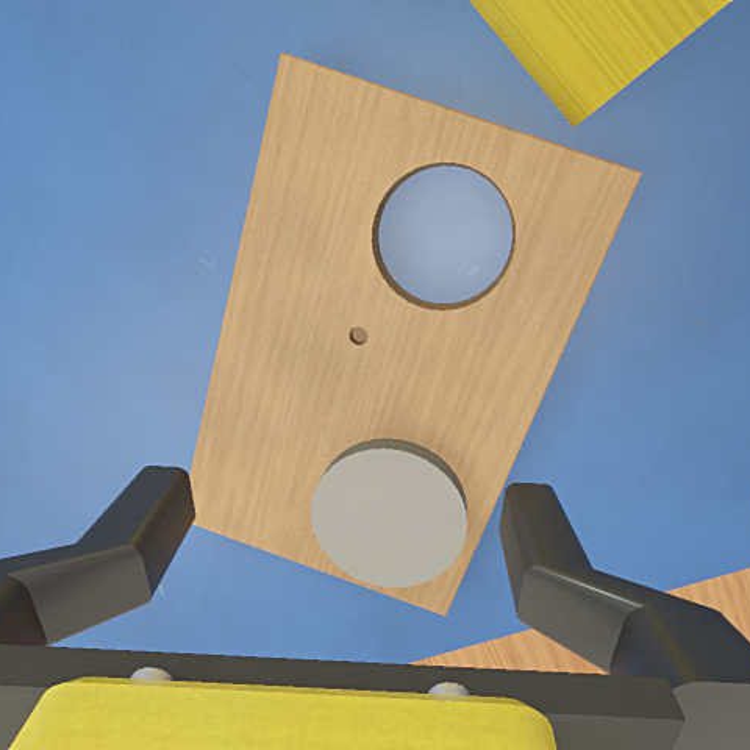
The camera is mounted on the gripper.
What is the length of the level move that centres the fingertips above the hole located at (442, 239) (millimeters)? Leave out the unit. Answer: 53
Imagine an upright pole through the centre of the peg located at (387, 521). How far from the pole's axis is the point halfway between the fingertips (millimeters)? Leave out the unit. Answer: 24
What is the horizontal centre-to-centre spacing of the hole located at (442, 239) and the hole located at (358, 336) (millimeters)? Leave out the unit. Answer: 32
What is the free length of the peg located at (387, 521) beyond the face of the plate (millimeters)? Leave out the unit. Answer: 7
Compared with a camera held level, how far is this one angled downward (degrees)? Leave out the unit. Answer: 70
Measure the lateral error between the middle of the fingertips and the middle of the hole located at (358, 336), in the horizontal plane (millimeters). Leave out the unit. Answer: 26
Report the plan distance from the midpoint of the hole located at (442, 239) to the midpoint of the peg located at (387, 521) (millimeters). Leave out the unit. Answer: 75
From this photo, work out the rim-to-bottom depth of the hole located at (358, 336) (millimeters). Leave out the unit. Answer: 4
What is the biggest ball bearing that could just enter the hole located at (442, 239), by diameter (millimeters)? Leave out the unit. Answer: 35
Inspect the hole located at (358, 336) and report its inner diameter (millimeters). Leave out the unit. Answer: 5
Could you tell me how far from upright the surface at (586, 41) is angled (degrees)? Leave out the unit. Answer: 0
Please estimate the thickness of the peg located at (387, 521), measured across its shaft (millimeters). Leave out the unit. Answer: 43
